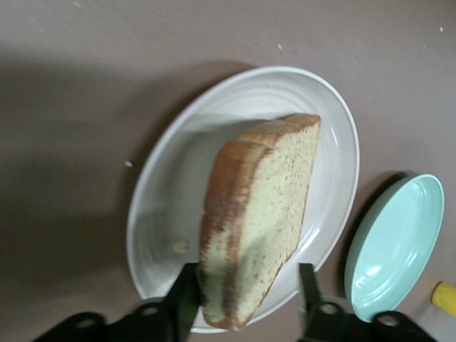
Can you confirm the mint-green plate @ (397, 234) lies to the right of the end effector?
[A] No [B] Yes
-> B
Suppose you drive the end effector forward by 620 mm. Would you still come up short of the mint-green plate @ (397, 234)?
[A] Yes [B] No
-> B
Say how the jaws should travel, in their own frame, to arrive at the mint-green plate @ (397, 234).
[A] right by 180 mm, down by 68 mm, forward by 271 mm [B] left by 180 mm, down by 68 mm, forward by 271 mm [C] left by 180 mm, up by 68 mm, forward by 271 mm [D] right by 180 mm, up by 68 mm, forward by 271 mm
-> A
